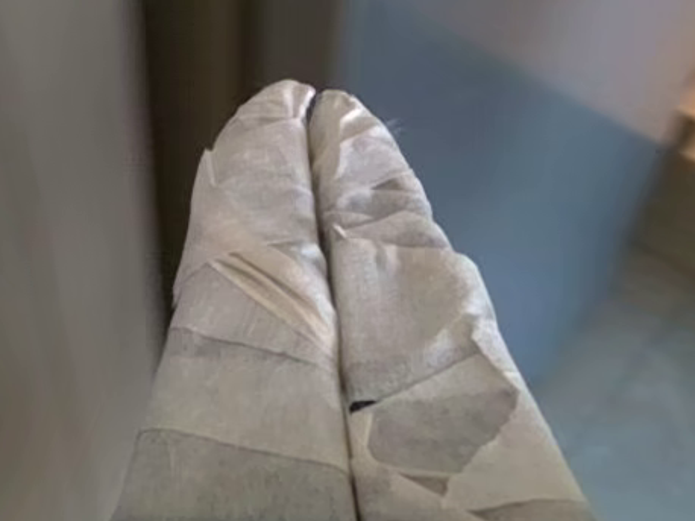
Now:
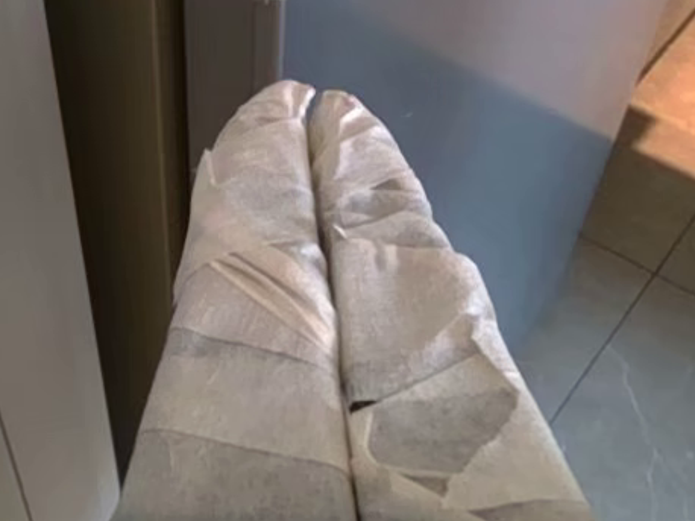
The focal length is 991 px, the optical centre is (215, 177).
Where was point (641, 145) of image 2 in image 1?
[691, 152]
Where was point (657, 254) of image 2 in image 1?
out of view
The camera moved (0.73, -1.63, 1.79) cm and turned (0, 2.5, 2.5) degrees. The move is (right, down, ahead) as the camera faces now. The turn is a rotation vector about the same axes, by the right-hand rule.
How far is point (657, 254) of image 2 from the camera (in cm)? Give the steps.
Match in image 1: out of view, so can't triangulate
Depth: about 124.0 cm
